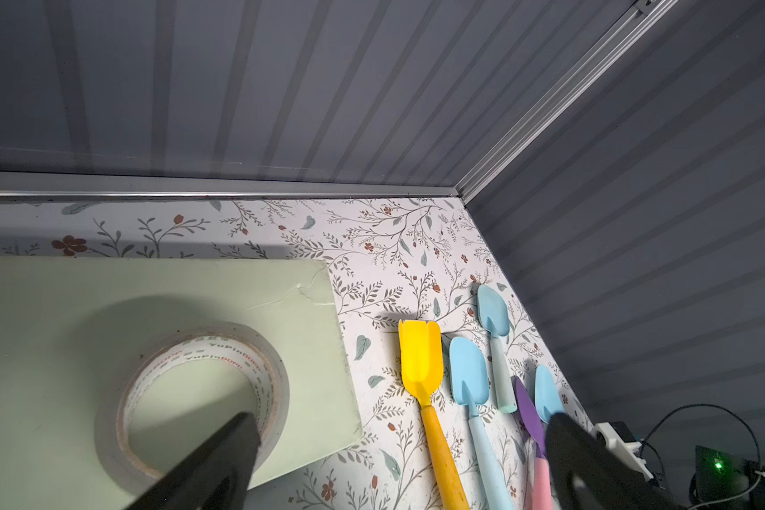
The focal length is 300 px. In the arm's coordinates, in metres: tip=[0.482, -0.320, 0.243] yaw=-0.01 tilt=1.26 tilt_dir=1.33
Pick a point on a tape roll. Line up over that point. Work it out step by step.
Tape roll: at (231, 343)
Where the gripper would land: (236, 491)
Error right in the image ≈ -0.045 m
Error up in the image ≈ 0.073 m
Image right, in the arm's axes = (cos(yaw), sin(yaw)) = (cos(-0.01), sin(-0.01)) = (1.000, -0.010)
Image up, in the arm's axes = (-sin(yaw), cos(yaw)) = (0.010, 1.000)
Move = error right * image right + error up * image up = -0.045 * (1.000, -0.010) + 0.073 * (0.010, 1.000) = (-0.044, 0.073) m
Goal = tip + move = (0.482, -0.320) + (-0.044, 0.073) = (0.438, -0.247) m
Length of the move = sqrt((-0.044)^2 + 0.073^2) = 0.085 m
Already lined up (within 0.02 m)? 0.085 >= 0.02, so no
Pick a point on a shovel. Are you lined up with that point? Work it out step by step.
Shovel: at (470, 386)
Where the gripper would land: (236, 491)
Error right in the image ≈ 0.255 m
Error up in the image ≈ 0.118 m
Image right, in the arm's axes = (cos(yaw), sin(yaw)) = (cos(-0.01), sin(-0.01)) = (1.000, -0.010)
Image up, in the arm's axes = (-sin(yaw), cos(yaw)) = (0.010, 1.000)
Move = error right * image right + error up * image up = 0.255 * (1.000, -0.010) + 0.118 * (0.010, 1.000) = (0.256, 0.115) m
Goal = tip + move = (0.482, -0.320) + (0.256, 0.115) = (0.738, -0.205) m
Length of the move = sqrt(0.256^2 + 0.115^2) = 0.281 m
Lined up (within 0.02 m)? 0.281 >= 0.02, so no
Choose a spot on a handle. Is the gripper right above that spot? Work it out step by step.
Handle: at (452, 495)
Where the gripper would land: (236, 491)
Error right in the image ≈ 0.197 m
Error up in the image ≈ 0.004 m
Image right, in the arm's axes = (cos(yaw), sin(yaw)) = (cos(-0.01), sin(-0.01)) = (1.000, -0.010)
Image up, in the arm's axes = (-sin(yaw), cos(yaw)) = (0.010, 1.000)
Move = error right * image right + error up * image up = 0.197 * (1.000, -0.010) + 0.004 * (0.010, 1.000) = (0.197, 0.002) m
Goal = tip + move = (0.482, -0.320) + (0.197, 0.002) = (0.679, -0.318) m
Length of the move = sqrt(0.197^2 + 0.002^2) = 0.197 m
Lined up (within 0.02 m)? 0.197 >= 0.02, so no
